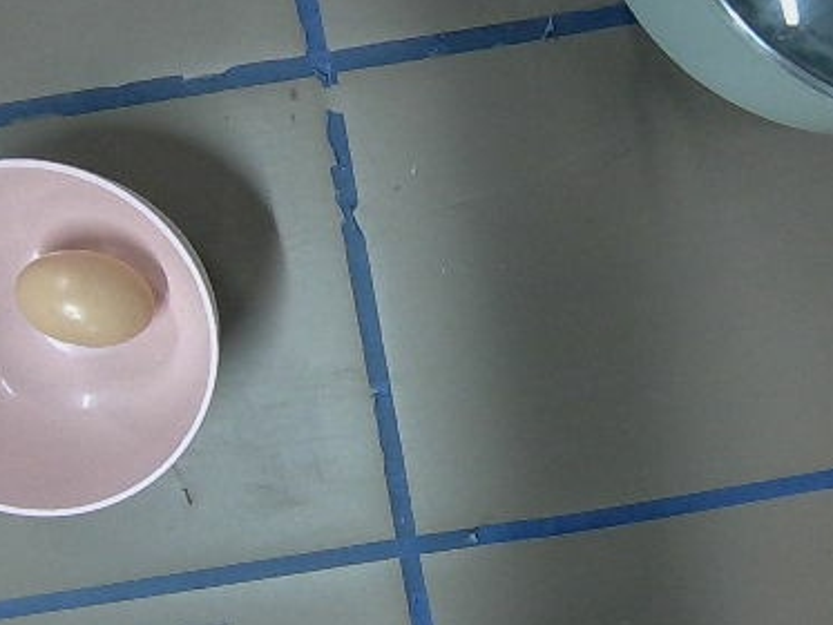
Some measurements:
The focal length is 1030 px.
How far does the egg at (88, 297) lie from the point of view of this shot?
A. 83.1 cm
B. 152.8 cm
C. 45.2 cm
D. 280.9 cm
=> C
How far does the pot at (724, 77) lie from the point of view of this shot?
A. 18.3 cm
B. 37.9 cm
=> B
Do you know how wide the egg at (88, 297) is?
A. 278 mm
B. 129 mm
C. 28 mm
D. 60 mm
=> D
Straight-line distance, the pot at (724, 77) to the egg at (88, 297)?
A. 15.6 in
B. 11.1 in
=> B
